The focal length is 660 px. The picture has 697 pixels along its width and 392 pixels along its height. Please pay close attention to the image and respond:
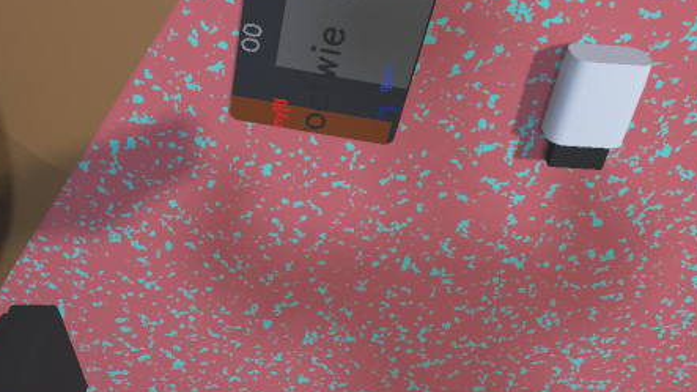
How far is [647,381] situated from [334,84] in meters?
0.205

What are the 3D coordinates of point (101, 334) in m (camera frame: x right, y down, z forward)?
(-0.103, 0.058, 0.273)

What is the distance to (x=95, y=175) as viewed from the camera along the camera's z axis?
0.224m

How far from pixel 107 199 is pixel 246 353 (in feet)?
0.309

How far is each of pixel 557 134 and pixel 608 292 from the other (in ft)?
0.301

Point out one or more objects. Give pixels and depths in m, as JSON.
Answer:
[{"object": "plug", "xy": [593, 103], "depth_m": 0.196}, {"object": "card", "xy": [339, 14], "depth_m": 0.190}]

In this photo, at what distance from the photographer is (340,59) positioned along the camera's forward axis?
19.9 cm

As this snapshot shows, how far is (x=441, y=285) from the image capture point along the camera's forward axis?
0.260 meters

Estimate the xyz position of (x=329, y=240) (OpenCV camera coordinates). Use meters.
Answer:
(-0.007, 0.016, 0.244)

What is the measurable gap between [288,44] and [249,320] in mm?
124

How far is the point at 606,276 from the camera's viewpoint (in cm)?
25.9

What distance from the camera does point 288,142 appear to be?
0.714 ft

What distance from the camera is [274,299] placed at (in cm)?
26.3

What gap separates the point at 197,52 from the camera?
197 millimetres

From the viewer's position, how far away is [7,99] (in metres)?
0.204
